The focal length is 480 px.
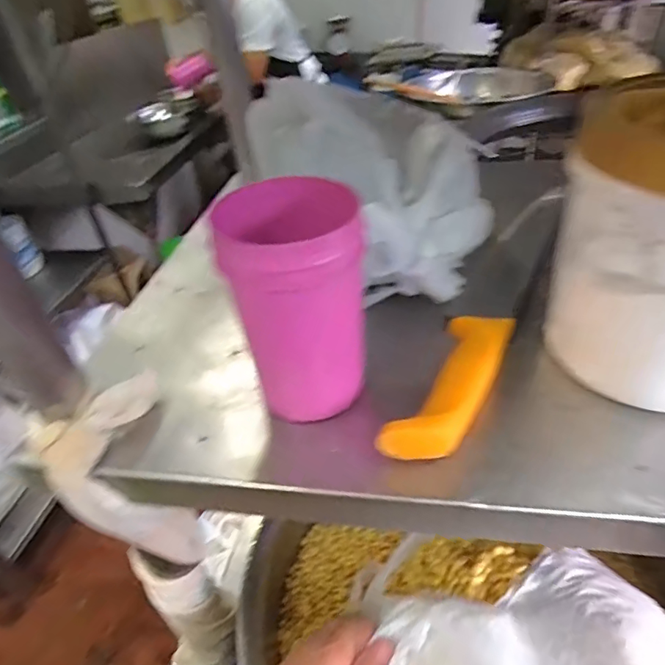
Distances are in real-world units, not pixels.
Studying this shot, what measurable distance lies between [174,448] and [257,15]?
1850mm

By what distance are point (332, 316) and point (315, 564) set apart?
1.467 ft

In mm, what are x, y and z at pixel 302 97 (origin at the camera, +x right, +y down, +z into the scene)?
(-24, -194, 394)

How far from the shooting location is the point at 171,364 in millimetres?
404

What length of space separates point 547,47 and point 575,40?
5.68 inches

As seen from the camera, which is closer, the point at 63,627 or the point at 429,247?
the point at 429,247

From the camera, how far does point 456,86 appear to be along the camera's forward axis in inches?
87.18

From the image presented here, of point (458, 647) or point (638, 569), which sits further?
point (638, 569)

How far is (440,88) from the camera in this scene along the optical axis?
2276mm

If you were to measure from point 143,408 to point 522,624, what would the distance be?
32.3 cm

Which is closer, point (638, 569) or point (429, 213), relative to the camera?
point (429, 213)

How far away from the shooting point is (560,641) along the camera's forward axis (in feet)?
1.136

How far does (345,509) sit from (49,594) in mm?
1562

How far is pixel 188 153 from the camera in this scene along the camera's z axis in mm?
2069

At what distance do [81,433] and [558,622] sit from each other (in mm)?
370

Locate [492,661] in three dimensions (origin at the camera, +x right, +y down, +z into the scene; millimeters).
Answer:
(112, 232, 337)

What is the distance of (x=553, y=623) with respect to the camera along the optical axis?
1.186ft

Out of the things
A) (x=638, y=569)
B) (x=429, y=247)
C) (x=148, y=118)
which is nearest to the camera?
(x=429, y=247)

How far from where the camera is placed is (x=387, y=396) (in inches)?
16.14

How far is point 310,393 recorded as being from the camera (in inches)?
11.96

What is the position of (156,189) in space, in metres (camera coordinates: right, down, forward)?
(-0.649, -0.527, 1.770)

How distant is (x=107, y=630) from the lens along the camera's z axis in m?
1.300

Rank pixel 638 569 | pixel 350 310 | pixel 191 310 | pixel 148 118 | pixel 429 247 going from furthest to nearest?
pixel 148 118 > pixel 638 569 > pixel 191 310 > pixel 429 247 > pixel 350 310
